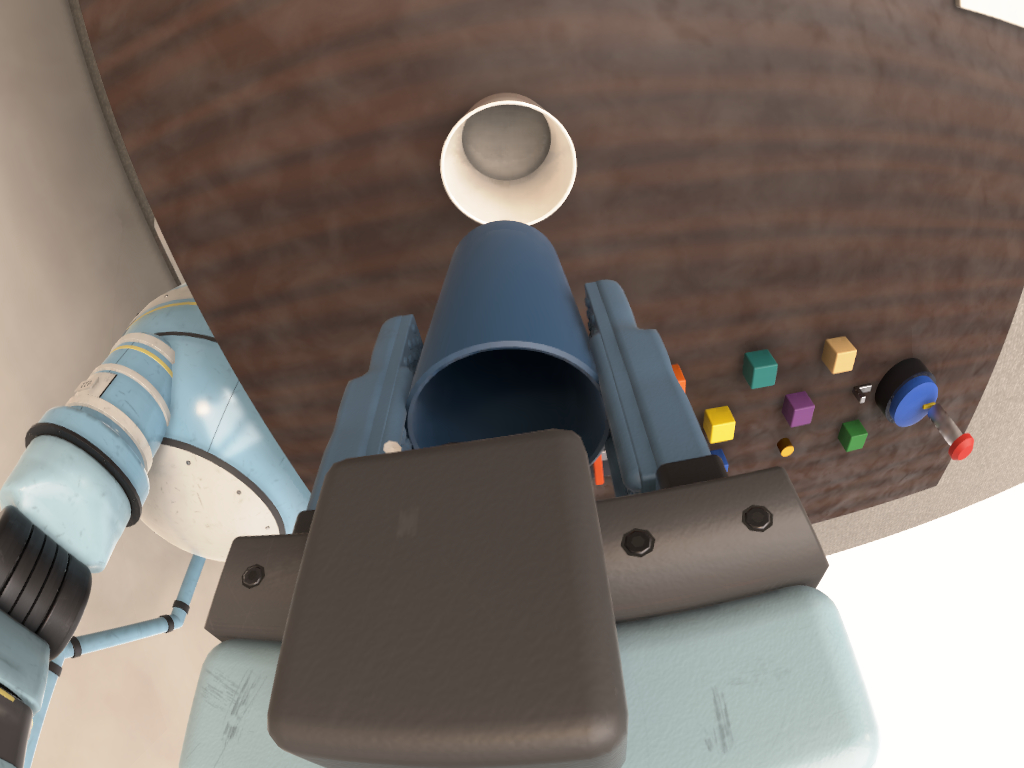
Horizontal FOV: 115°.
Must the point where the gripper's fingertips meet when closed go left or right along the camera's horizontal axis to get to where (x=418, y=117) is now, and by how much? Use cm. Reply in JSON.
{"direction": "left", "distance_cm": 6.8}

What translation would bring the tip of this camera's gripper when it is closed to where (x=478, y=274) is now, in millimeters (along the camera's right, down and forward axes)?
(-8, -16, -15)

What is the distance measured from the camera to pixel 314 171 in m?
0.363

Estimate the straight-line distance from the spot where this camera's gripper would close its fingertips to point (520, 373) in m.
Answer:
0.023

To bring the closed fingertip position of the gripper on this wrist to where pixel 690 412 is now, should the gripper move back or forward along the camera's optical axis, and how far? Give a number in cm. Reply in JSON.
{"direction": "back", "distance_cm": 6.0}

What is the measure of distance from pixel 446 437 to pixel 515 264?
54 millimetres

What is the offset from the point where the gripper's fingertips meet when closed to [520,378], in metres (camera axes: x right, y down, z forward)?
(0.005, 0.013, 0.017)

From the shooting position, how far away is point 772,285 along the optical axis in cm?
43.7

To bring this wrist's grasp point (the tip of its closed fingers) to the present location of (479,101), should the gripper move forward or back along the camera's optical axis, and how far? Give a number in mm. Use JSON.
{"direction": "forward", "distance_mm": 165}

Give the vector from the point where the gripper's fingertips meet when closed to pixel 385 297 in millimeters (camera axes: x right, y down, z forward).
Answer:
(-110, -62, 282)

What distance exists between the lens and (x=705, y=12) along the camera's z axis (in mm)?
289

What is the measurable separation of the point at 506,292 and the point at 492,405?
0.155 feet

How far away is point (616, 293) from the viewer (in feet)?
0.451

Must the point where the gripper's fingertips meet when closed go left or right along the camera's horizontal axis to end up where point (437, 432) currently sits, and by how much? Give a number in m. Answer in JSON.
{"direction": "left", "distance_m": 0.019}

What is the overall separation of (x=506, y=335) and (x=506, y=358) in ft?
0.238

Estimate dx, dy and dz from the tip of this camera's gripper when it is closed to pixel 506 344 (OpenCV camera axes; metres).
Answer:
(0.001, 0.007, -0.048)

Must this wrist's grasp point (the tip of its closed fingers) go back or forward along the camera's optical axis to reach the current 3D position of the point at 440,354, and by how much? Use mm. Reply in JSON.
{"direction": "back", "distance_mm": 43}

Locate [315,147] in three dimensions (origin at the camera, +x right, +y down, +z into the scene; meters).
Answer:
(-0.154, -0.186, 0.351)

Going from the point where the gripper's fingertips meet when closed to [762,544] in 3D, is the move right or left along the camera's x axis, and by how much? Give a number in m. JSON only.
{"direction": "right", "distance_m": 0.036}

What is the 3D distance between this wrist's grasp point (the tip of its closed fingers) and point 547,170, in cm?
23.1
